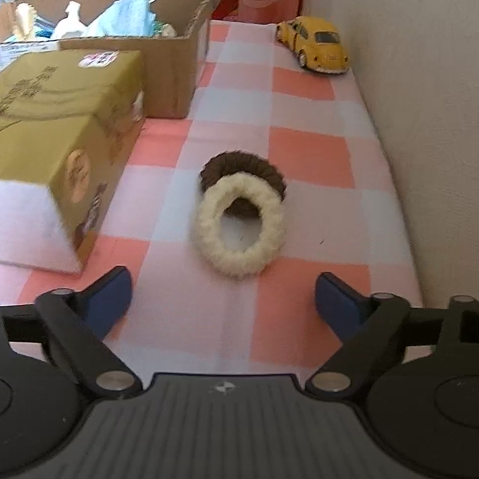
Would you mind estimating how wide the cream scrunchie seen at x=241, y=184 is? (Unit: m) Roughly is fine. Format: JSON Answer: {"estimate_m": 0.04}
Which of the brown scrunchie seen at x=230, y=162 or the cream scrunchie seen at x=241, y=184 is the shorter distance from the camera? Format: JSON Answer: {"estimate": "cream scrunchie"}
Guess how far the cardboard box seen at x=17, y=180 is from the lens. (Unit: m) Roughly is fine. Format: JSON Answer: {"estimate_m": 0.12}
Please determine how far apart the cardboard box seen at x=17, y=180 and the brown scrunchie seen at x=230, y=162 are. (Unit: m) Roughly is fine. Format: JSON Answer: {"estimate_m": 0.12}
